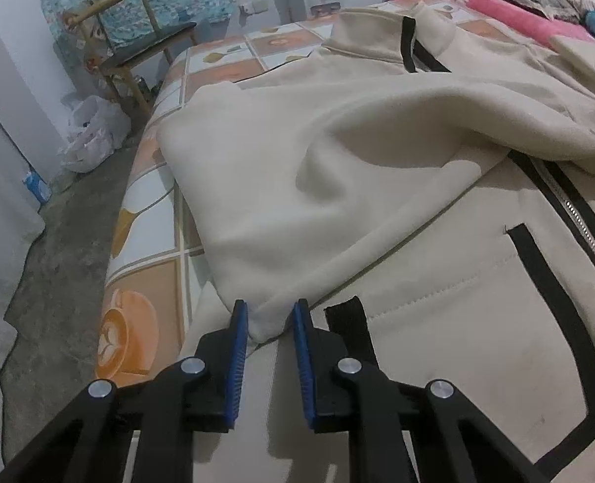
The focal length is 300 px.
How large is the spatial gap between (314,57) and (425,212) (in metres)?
0.22

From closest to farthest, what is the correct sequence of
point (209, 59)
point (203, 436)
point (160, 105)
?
point (203, 436) < point (160, 105) < point (209, 59)

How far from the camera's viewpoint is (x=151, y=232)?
183mm

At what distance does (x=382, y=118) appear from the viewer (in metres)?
0.16

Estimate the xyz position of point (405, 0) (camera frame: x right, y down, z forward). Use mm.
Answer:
(226, -467, 429)

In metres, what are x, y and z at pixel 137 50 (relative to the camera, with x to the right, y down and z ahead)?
(-0.657, -0.811, 0.961)

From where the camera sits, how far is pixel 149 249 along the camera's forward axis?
0.574ft

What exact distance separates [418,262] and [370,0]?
2.14 meters

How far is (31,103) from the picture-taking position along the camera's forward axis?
92.1 cm

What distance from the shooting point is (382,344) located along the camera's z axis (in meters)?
0.12

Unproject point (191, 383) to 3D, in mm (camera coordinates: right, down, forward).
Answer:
(-27, 38, 70)

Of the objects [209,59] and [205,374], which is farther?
[209,59]

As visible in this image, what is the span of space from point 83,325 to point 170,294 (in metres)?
0.82

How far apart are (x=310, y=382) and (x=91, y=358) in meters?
0.85

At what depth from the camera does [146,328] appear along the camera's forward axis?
5.63 inches

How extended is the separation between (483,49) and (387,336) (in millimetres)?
368

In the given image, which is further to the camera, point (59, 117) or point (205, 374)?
point (59, 117)

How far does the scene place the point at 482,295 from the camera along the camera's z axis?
122 mm

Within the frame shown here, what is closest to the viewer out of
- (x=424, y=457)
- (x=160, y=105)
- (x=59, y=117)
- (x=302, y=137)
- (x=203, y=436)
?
(x=424, y=457)

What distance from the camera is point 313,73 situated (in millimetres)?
262

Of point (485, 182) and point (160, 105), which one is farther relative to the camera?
point (160, 105)

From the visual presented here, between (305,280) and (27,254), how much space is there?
1397 mm

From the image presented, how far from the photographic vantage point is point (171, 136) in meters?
0.20
